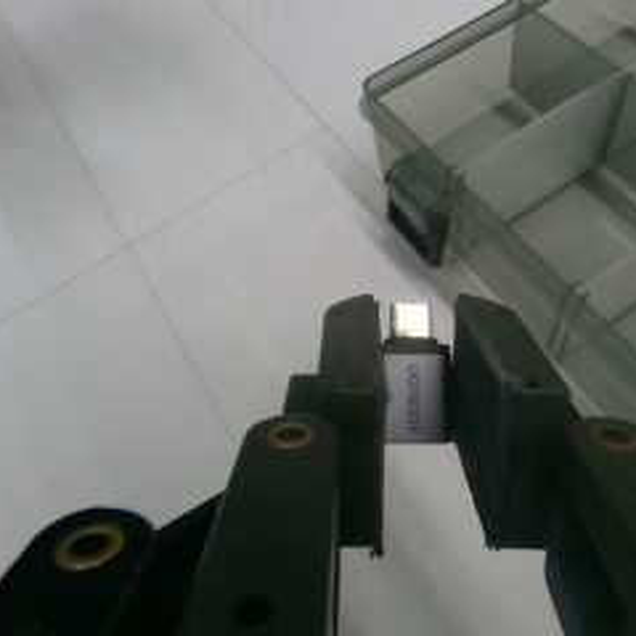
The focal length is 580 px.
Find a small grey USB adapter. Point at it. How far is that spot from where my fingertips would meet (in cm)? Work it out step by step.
Where the fingertips would meet: at (407, 350), depth ≈ 11.2 cm
Small grey USB adapter: at (414, 356), depth ≈ 9.6 cm
Ahead = object depth − fingertip depth = 9.6 − 11.2 = -1.6 cm
Right of the fingertips ≈ 0.0 cm
Down from the fingertips ≈ 0.0 cm
Straight-line distance = √(ahead² + right² + down²) = √((-1.6)² + 0.0² + 0.0²) = 1.6 cm
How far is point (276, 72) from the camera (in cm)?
25.6
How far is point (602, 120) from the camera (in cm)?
18.2
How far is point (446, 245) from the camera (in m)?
0.186
